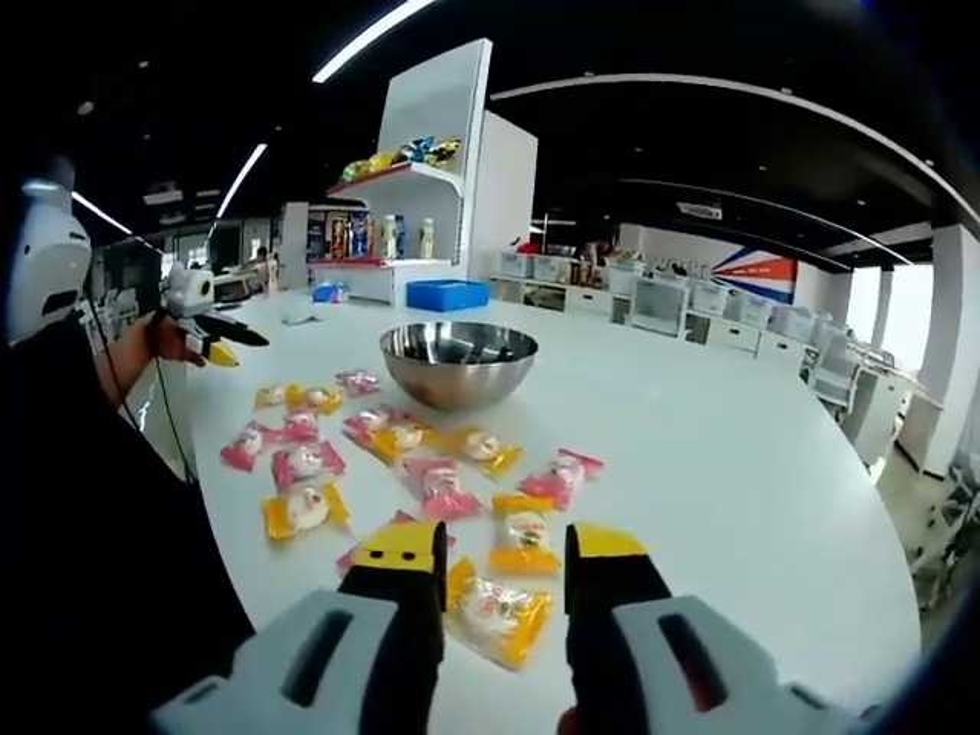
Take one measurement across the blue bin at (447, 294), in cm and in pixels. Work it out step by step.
Physical size ≈ 31.1 cm
Edge pixels: (406, 295), (489, 295)
Size in pixels = 489 - 406 = 83 px
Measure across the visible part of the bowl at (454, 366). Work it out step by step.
Physical size ≈ 16.3 cm
Edge pixels: (386, 366), (530, 366)
Size in pixels = 530 - 386 = 144 px
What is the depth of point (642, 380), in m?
0.580
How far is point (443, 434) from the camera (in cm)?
35.2
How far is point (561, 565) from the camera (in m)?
0.193
